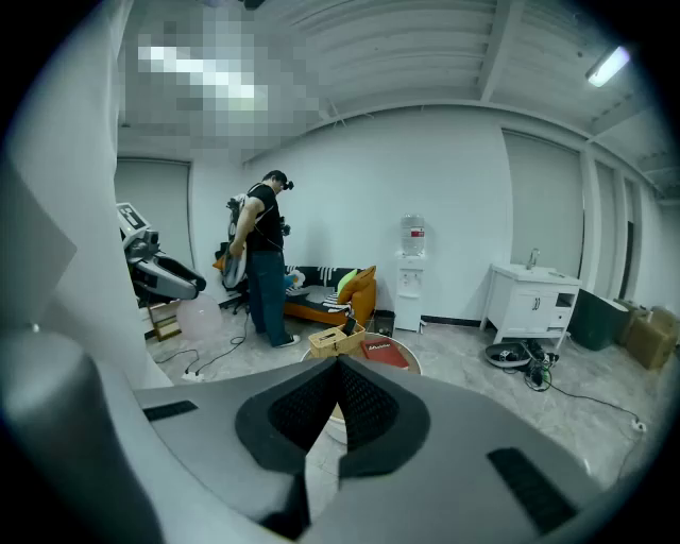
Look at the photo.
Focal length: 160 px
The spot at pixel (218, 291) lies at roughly 2.346 metres from the camera.
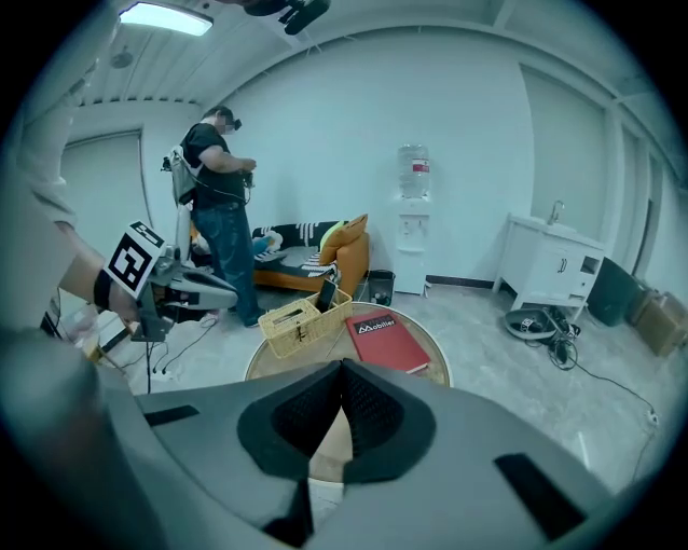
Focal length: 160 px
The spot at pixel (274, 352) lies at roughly 0.462 metres from the camera.
